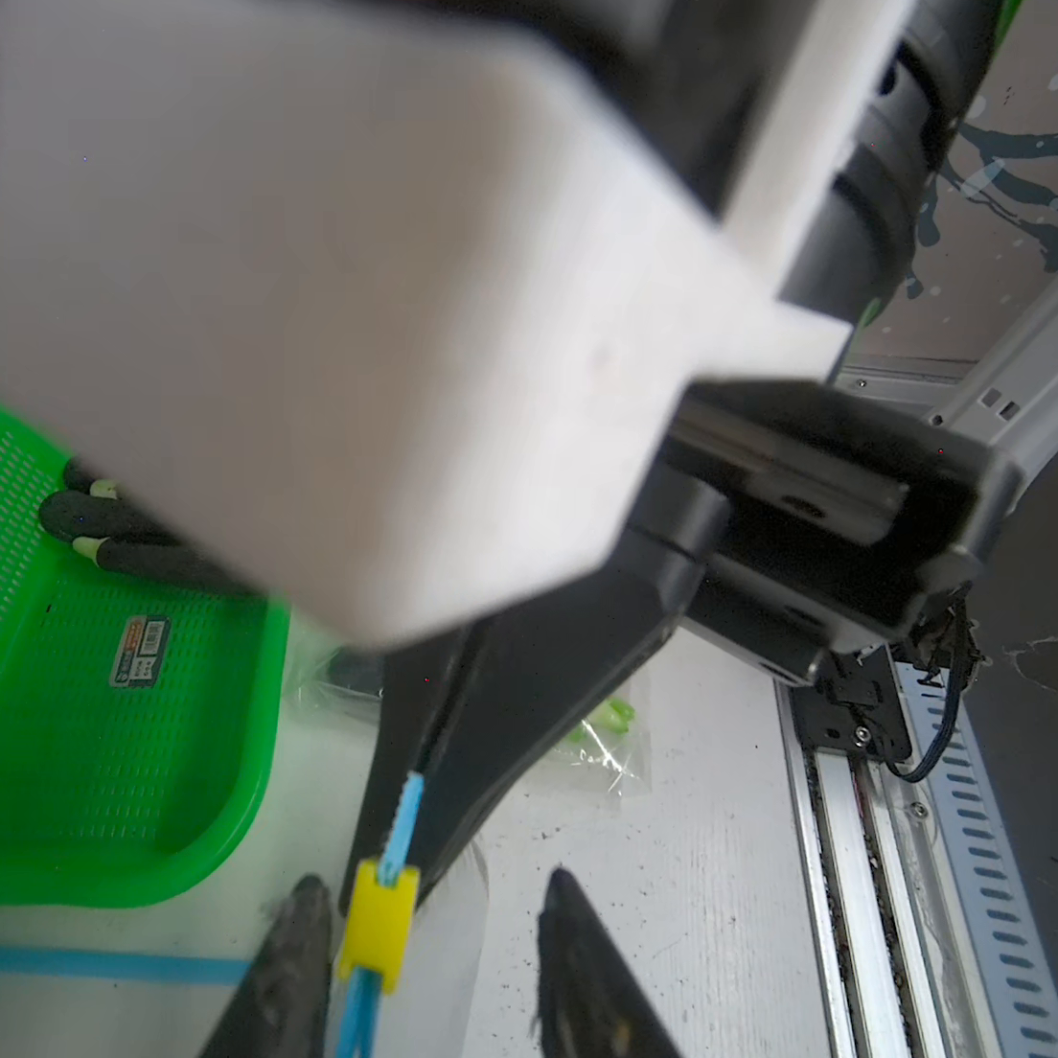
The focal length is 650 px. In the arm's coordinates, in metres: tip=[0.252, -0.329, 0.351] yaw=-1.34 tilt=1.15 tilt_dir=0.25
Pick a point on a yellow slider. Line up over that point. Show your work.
Yellow slider: pixel (379, 925)
Where the gripper would land: (433, 894)
Error right in the image ≈ -0.007 m
Error up in the image ≈ -0.004 m
Image right, in the arm's axes = (cos(yaw), sin(yaw)) = (cos(-1.34), sin(-1.34)) = (0.229, -0.973)
Image up, in the arm's axes = (-sin(yaw), cos(yaw)) = (0.973, 0.229)
Move = error right × image right + error up × image up = -0.007 × (0.229, -0.973) + (-0.004) × (0.973, 0.229) = (-0.005, 0.006) m
New position = tip + move = (0.252, -0.329) + (-0.005, 0.006) = (0.247, -0.323) m
Distance to move = √((-0.005)² + 0.006²) = 0.008 m
Lined up to begin with (within 0.02 m)? 0.008 < 0.02, so yes
